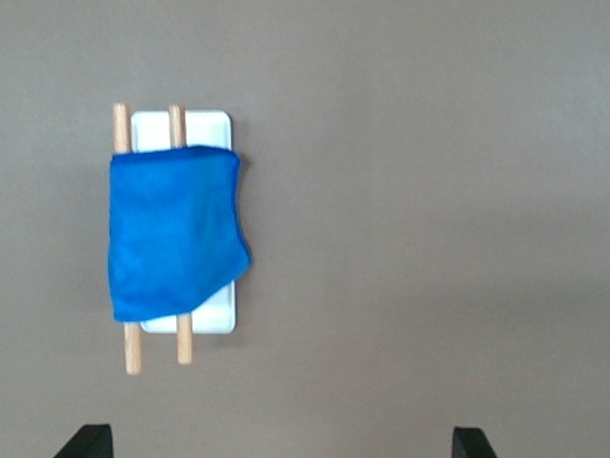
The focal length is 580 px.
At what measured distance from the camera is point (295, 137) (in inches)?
24.36

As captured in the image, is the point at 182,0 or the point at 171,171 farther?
the point at 182,0

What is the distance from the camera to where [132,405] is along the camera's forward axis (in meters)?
0.66

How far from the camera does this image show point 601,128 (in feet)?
1.96

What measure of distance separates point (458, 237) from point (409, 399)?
0.19 meters

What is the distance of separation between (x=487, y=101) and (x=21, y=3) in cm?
50.5

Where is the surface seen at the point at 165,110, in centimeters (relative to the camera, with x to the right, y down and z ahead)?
(-15.0, -12.7, 62.4)

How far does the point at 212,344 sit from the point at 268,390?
0.08m

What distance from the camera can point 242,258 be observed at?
615 millimetres

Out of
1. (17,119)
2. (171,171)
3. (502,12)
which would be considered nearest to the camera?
(171,171)

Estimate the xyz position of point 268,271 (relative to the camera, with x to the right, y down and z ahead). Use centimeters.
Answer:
(-4.0, 4.8, 63.7)

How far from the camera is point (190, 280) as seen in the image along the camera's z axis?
53.5 cm

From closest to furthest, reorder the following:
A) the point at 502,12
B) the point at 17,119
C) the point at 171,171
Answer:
the point at 171,171 → the point at 502,12 → the point at 17,119

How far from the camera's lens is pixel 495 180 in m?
0.61

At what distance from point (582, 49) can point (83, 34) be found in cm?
52.5

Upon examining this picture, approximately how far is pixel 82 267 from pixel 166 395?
0.570 ft

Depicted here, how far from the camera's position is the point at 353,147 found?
61.6 cm

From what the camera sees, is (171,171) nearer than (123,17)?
Yes

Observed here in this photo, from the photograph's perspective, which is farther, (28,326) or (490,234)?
(28,326)

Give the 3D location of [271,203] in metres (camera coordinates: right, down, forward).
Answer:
(-0.036, -0.027, 0.628)

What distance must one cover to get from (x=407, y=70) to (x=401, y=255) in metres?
0.20

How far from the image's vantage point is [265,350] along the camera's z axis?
25.45 inches

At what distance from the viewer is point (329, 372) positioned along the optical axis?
0.65 m
